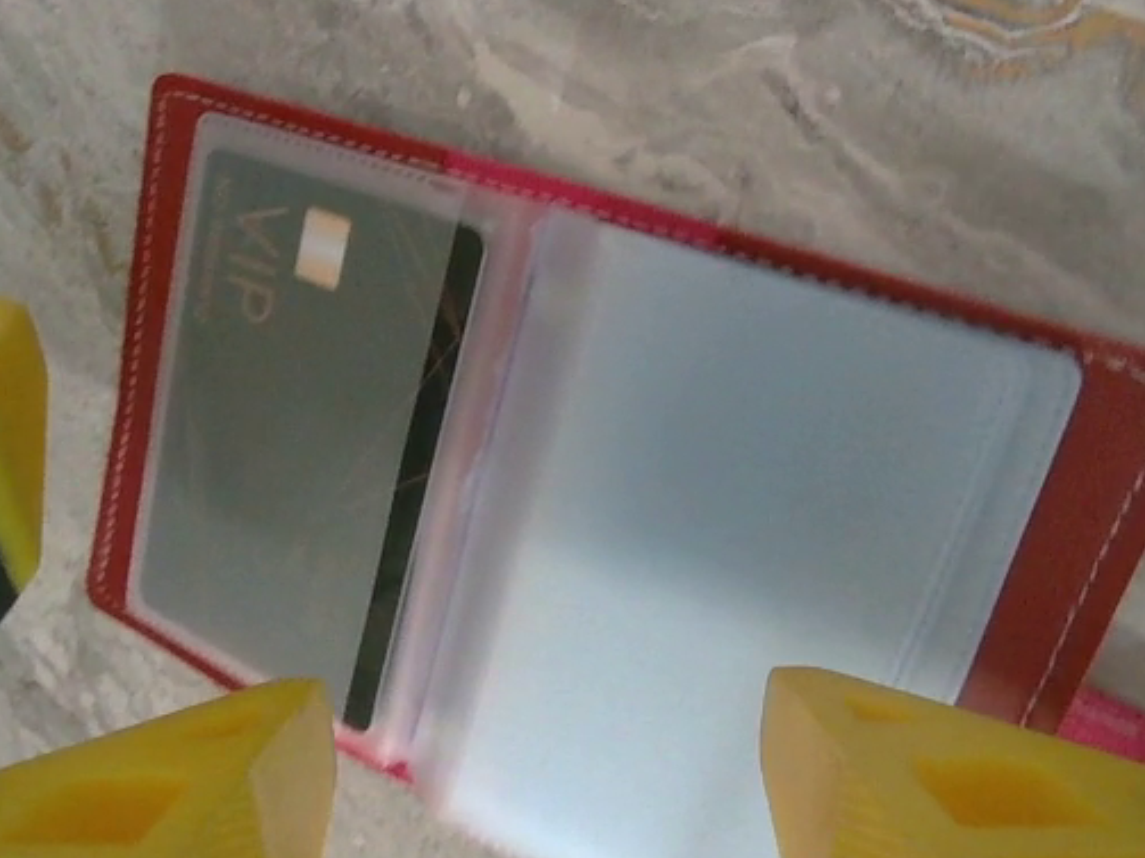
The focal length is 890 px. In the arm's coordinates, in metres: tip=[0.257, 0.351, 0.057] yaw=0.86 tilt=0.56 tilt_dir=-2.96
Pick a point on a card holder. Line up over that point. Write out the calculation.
Card holder: at (506, 451)
Where the gripper would land: (666, 597)
Offset right in the picture ~ -0.026 m
Offset up in the picture ~ 0.020 m
Picture right, in the arm's axes = (cos(yaw), sin(yaw)) = (cos(0.86), sin(0.86)) = (0.652, 0.758)
Picture up, in the arm's axes = (-sin(yaw), cos(yaw)) = (-0.758, 0.652)
Move = offset right * picture right + offset up * picture up = -0.026 * (0.652, 0.758) + 0.020 * (-0.758, 0.652) = (-0.032, -0.007) m
Goal = tip + move = (0.257, 0.351) + (-0.032, -0.007) = (0.225, 0.344) m
Length of the move = sqrt((-0.032)**2 + (-0.007)**2) = 0.033 m
Lined up before moving (within 0.02 m)? 0.033 >= 0.02, so no
